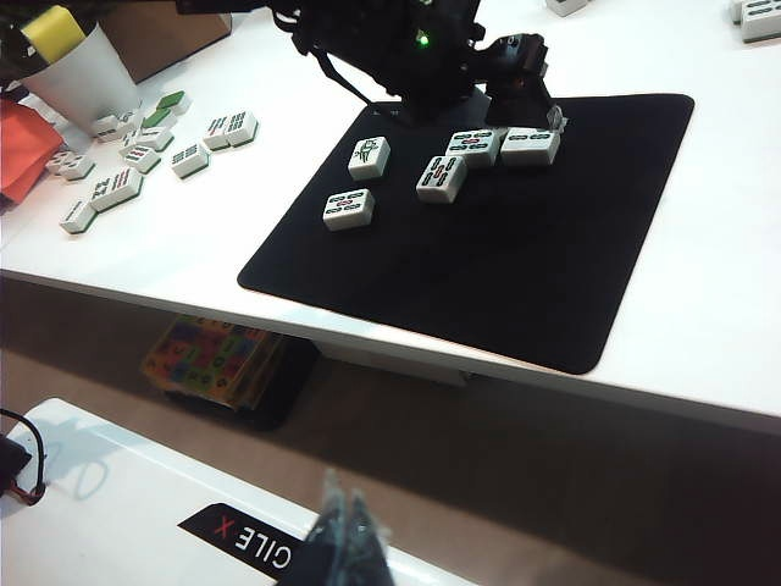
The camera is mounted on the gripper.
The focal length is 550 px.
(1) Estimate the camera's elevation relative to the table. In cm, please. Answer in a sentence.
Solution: The lens's height over the table is 33.5 cm.
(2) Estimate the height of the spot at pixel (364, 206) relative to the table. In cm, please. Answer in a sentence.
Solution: Relative to the table, the height of the spot at pixel (364, 206) is 1.9 cm.
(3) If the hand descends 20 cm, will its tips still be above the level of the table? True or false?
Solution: True.
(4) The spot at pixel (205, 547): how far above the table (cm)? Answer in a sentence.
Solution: The spot at pixel (205, 547) is 0.0 cm above the table.
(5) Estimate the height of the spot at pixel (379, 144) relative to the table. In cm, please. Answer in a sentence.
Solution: Relative to the table, the height of the spot at pixel (379, 144) is 2.1 cm.
